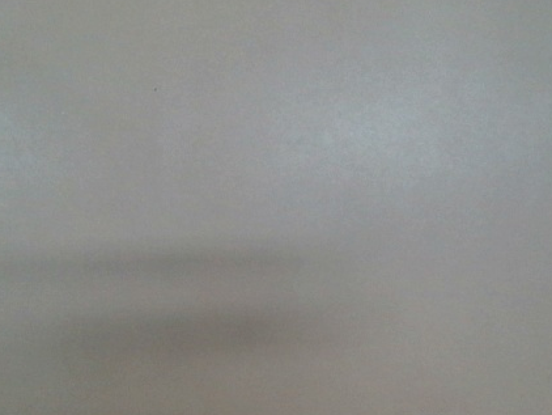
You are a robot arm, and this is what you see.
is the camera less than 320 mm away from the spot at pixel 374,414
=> no
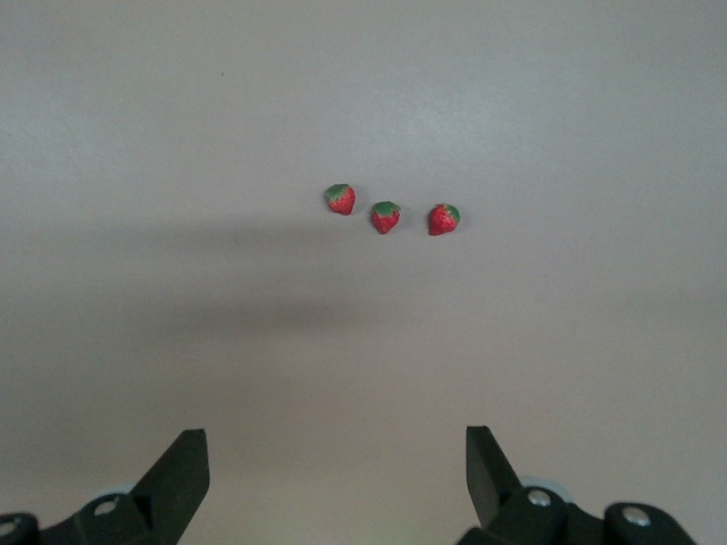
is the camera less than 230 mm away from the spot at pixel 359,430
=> no
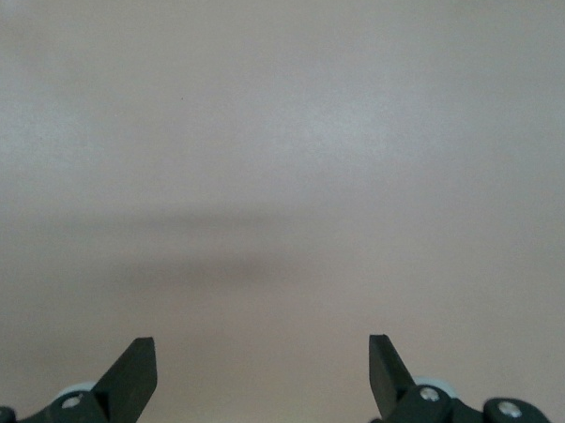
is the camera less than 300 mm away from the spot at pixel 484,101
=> no
